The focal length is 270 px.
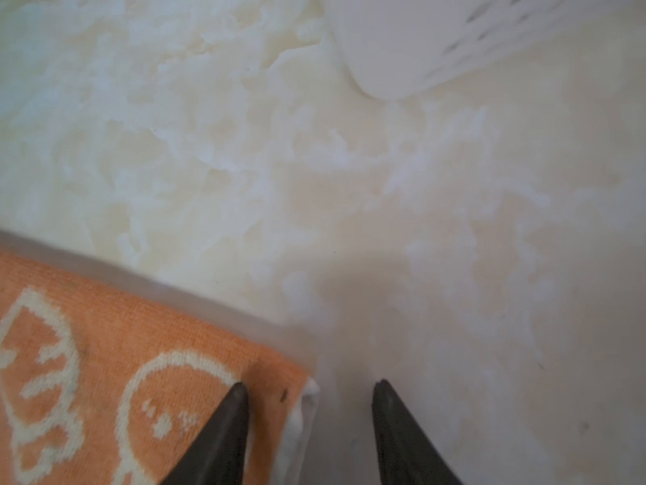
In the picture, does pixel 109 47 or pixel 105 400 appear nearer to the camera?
pixel 105 400

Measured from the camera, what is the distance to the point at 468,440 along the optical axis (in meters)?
0.097

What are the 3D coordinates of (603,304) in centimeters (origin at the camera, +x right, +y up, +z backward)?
(9.9, -2.0, -10.2)

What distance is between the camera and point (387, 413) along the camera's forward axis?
0.079 m

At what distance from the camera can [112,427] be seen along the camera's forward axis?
0.095m

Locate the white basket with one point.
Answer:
[405, 51]

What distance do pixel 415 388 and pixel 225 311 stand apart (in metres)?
0.077

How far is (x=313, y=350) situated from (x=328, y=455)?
34 mm

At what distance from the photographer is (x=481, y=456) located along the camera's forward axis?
0.316 ft

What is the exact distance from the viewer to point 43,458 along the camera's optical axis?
0.095 m

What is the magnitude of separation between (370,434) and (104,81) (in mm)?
189

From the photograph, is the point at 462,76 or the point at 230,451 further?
the point at 462,76

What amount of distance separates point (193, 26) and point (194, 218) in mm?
91

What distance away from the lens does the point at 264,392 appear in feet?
0.307

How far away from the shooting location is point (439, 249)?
108mm

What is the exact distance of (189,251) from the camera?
112mm

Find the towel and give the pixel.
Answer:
[69,335]

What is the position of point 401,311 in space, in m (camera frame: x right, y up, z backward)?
(0.029, -0.025, -0.105)

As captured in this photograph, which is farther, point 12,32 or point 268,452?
point 12,32
